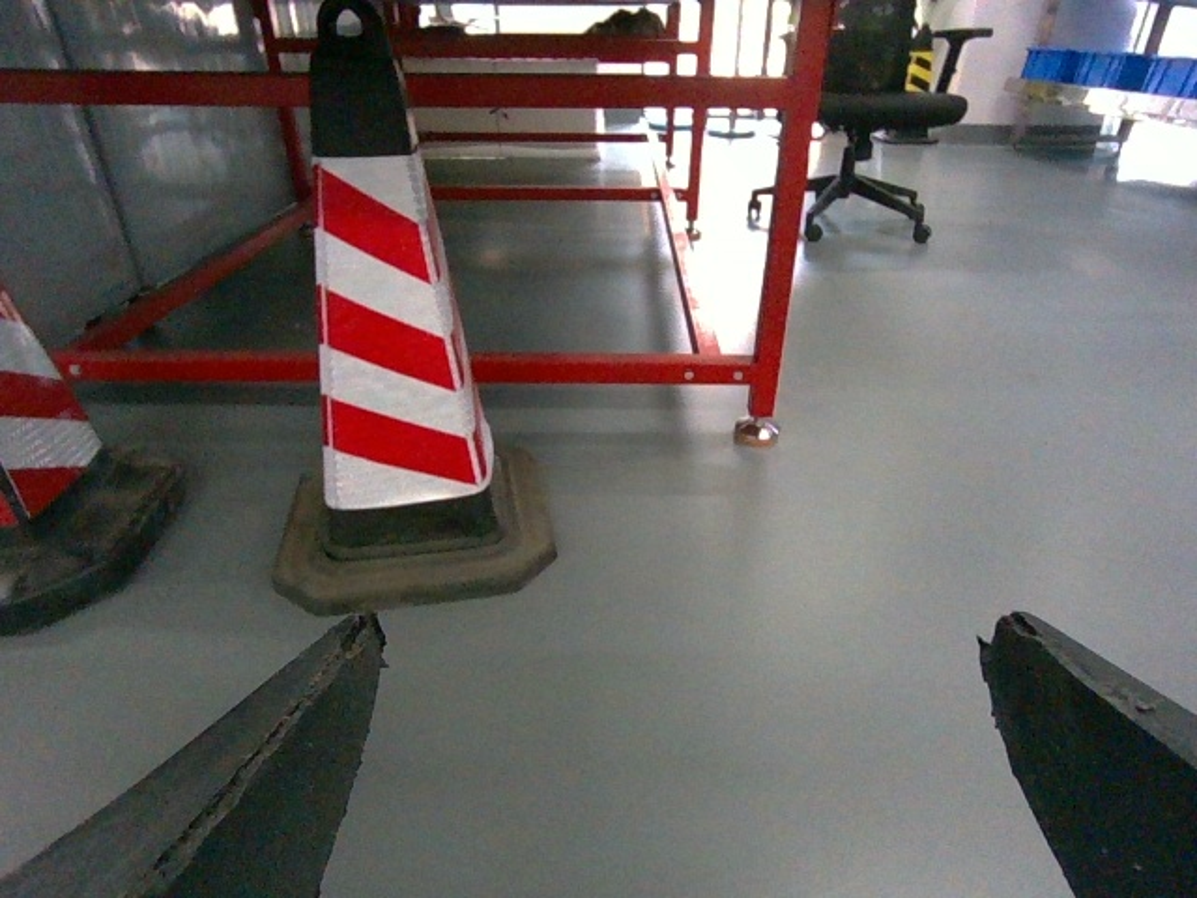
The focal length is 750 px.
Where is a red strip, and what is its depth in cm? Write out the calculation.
Pixel: (356, 216)
Endpoints: (360, 249), (384, 207)
Apparent size = √((384 - 360)² + (249 - 207)²) = 48 px
Real size ≈ 5.4 cm
Depth = focal length · real size / apparent size = 750 · 5.4 / 48 = 84.4 cm
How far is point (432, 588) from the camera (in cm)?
94.4
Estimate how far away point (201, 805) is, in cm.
6.8
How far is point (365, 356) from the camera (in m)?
0.878
